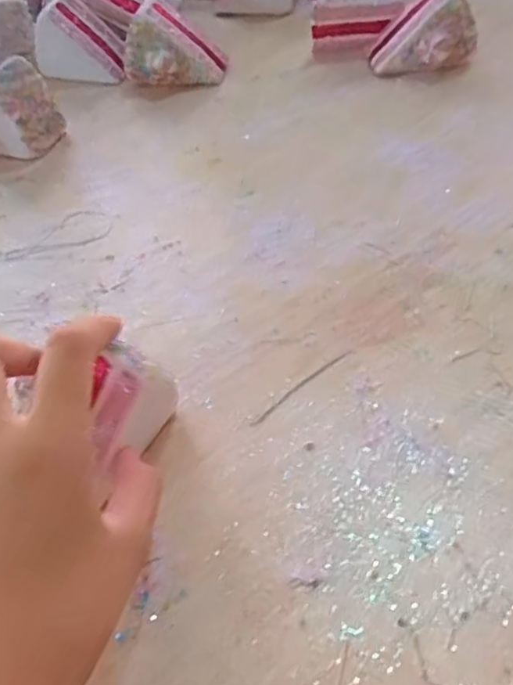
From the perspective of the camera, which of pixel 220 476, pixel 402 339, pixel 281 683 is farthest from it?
pixel 402 339

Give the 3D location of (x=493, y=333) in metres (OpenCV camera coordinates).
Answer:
(0.131, -0.005, 0.345)

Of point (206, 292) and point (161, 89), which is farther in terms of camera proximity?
point (161, 89)

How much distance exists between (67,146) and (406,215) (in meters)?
0.288

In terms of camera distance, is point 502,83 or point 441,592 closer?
point 441,592

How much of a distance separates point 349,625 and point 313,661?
20mm

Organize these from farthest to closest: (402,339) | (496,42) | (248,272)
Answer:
(496,42) → (248,272) → (402,339)

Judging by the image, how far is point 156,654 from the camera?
0.245m

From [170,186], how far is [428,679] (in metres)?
0.356

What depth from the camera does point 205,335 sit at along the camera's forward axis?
0.361 metres

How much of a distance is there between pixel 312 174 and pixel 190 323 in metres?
0.170

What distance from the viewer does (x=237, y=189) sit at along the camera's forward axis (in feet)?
1.492

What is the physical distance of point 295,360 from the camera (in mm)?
343

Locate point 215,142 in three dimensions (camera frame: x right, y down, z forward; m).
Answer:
(-0.033, -0.162, 0.500)

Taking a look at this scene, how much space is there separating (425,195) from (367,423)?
19.5 centimetres

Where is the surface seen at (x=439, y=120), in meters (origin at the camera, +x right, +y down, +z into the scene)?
(0.148, -0.179, 0.498)

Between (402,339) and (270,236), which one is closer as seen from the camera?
(402,339)

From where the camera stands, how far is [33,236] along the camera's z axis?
43.4 cm

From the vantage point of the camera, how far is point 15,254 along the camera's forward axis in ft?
1.379

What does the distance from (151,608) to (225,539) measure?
4.1cm

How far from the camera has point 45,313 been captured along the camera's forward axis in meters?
0.380

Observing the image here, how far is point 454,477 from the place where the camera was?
289 mm

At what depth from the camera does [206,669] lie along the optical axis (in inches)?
9.44
